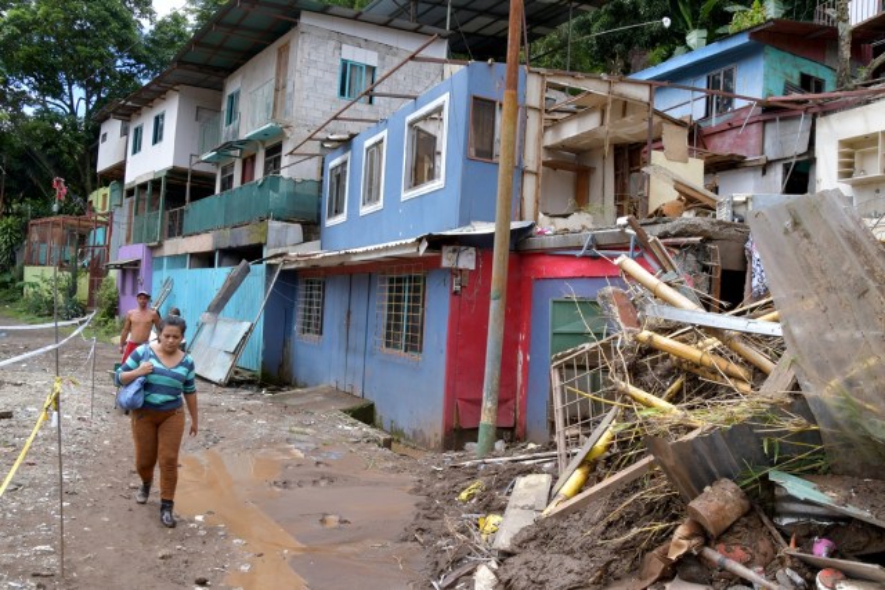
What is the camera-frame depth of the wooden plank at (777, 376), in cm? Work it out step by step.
Opposite edges: (790, 354), (761, 395)
Actual size across the view ≈ 28.1 cm
Size in pixels = √((790 − 761)² + (395 − 354)²) = 50 px
Focal length ≈ 690 px
Distance from the camera = focal length × actual size / size in pixels = 690 × 28.1 / 50 = 387.8 cm
